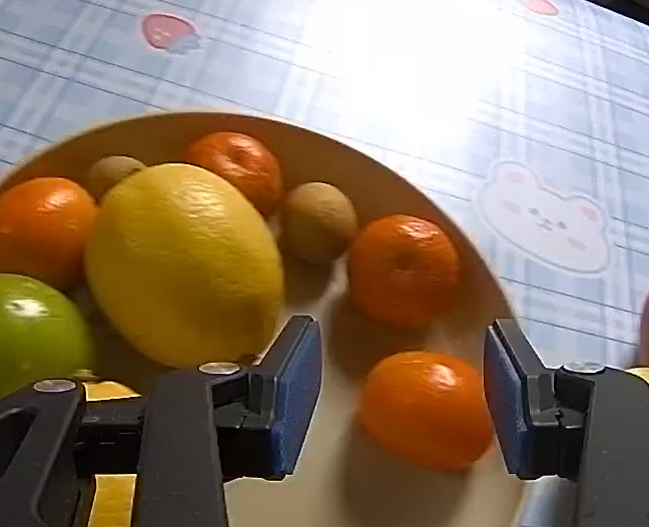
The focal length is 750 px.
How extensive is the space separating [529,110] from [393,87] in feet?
0.232

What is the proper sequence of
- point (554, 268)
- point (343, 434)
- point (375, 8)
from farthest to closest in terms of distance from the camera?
1. point (375, 8)
2. point (554, 268)
3. point (343, 434)

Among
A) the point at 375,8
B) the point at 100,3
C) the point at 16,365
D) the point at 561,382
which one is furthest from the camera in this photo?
the point at 375,8

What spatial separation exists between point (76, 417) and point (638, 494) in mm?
68

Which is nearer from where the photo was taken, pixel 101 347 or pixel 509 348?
pixel 509 348

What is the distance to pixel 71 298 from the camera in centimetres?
22.7

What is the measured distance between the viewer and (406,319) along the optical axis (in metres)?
0.247

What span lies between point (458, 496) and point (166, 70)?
208 mm

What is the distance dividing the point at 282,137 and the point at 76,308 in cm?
10.4

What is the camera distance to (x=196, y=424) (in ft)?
0.303

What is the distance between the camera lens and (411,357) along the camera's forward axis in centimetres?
22.7

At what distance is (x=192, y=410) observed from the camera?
96mm

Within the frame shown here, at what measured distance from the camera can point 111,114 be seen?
0.956ft

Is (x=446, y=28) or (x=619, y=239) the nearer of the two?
(x=619, y=239)

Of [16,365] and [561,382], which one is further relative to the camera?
[16,365]

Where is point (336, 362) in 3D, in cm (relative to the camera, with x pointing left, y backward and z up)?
(-0.4, -25.1, -3.3)

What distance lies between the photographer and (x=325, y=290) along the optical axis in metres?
0.265

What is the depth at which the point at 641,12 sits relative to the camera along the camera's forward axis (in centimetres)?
117.5

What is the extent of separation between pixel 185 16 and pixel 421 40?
0.119 metres

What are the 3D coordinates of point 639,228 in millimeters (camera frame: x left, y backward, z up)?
(-145, -325, 14)

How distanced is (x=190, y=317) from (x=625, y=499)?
0.489ft

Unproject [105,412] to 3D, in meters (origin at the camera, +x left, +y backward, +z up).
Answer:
(0.031, -0.101, -0.021)

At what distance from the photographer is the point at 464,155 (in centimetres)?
32.5
